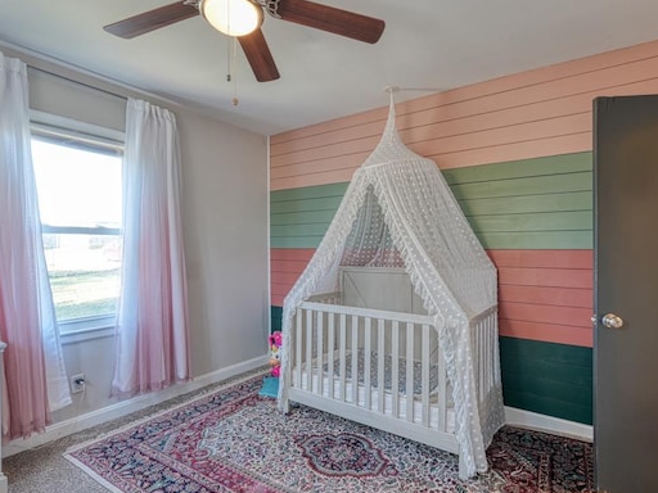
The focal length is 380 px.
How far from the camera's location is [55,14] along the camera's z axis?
2.09m

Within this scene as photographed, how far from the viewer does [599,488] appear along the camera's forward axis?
1.89m

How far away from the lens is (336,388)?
2.66 metres

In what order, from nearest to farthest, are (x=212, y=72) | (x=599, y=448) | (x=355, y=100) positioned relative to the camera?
(x=599, y=448) < (x=212, y=72) < (x=355, y=100)

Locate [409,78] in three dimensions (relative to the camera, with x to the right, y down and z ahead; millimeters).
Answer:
(594, -1228, 2767)

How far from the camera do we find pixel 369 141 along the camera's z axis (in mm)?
3436

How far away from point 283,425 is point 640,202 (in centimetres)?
258

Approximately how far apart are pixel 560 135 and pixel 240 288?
307 cm

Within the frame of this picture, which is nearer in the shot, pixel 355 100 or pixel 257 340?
pixel 355 100

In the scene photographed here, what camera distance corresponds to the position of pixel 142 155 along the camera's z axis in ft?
9.67

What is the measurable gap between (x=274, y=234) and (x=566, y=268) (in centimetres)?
280

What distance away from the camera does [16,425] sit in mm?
2305

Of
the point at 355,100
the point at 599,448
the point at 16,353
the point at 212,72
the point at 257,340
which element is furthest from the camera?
the point at 257,340

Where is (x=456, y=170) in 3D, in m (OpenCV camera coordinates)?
(1.01, -0.60, 2.93)

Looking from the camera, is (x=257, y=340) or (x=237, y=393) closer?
(x=237, y=393)

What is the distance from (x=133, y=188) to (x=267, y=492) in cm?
226

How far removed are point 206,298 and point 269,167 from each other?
5.18 ft

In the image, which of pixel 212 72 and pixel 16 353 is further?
pixel 212 72

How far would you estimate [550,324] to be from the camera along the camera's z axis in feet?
8.31

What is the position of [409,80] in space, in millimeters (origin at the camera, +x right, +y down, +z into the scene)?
(599, -1228, 2789)

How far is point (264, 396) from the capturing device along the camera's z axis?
10.4 feet

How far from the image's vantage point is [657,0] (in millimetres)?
1836

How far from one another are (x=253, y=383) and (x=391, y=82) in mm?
2840
